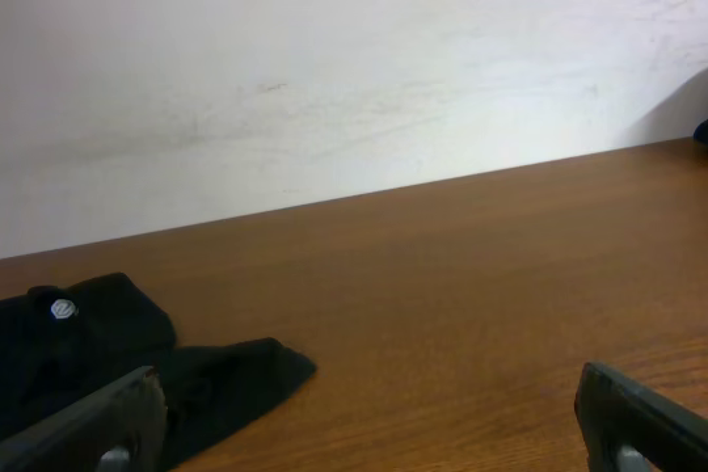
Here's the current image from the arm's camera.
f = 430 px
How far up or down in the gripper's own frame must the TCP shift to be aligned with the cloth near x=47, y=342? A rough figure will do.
down: 0.14 meters
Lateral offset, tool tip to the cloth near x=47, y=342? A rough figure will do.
left: 0.25 meters
